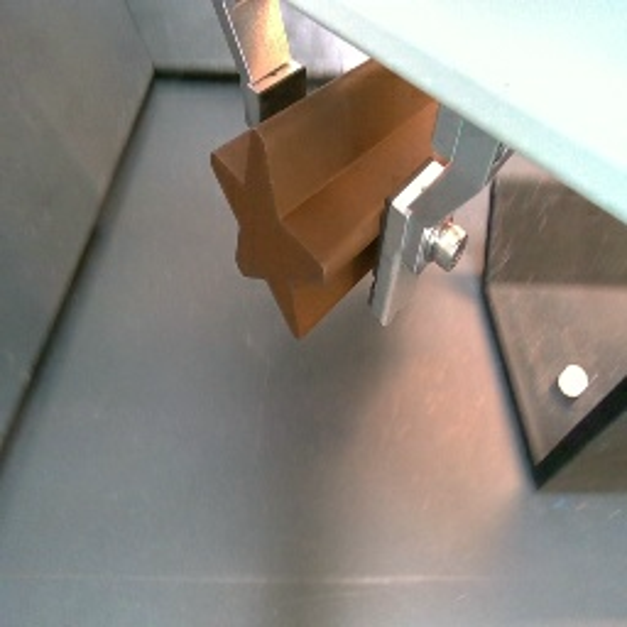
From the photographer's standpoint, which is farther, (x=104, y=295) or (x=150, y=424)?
(x=104, y=295)

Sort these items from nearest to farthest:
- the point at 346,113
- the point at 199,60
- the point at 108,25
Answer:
1. the point at 346,113
2. the point at 108,25
3. the point at 199,60

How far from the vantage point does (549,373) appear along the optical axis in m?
0.169

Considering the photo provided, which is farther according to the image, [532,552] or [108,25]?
[108,25]

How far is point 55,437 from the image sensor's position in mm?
153

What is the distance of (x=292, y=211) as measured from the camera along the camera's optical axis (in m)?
0.122

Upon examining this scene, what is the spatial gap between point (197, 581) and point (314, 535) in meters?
0.043

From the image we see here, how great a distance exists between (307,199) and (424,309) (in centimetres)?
9.3

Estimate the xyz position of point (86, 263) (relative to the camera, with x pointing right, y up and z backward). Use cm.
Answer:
(-11.3, 2.1, -19.7)

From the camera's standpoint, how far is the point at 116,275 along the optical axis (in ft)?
0.636

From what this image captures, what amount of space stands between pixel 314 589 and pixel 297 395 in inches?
2.26

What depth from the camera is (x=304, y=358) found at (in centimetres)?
17.6

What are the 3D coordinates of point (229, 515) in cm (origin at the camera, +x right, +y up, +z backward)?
(-2.9, -5.6, -14.2)

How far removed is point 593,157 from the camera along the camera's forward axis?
2.24 inches

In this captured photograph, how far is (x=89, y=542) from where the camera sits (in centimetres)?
13.6

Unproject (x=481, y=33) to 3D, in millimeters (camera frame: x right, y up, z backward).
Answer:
(30, 36, -64)

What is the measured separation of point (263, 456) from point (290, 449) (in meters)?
0.011

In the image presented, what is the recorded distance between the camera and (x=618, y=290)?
195 millimetres

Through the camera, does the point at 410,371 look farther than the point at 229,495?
Yes

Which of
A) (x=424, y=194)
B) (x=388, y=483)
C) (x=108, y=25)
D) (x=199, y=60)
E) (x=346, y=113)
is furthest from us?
(x=199, y=60)

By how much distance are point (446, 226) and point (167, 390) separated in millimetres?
122

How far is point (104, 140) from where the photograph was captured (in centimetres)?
22.1

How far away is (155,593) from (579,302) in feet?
0.694
